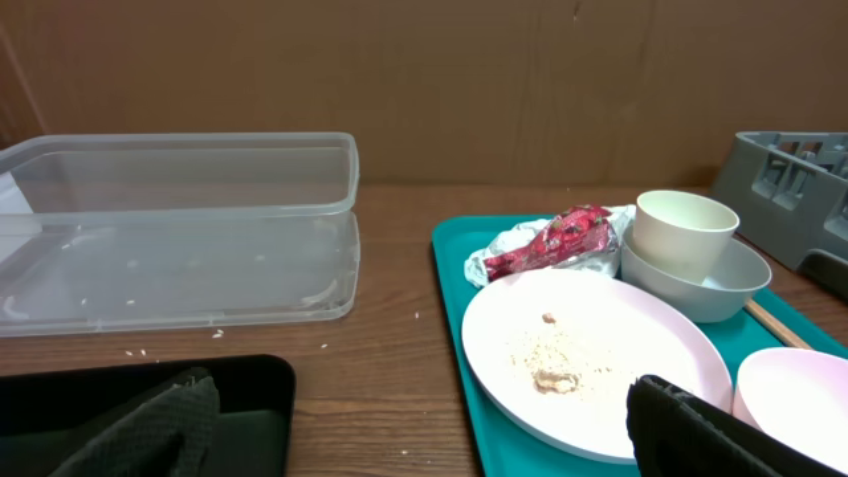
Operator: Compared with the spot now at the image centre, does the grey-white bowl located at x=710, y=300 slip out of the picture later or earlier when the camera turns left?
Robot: earlier
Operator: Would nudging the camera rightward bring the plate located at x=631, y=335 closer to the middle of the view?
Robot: yes
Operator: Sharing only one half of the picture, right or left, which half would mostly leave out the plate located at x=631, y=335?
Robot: left
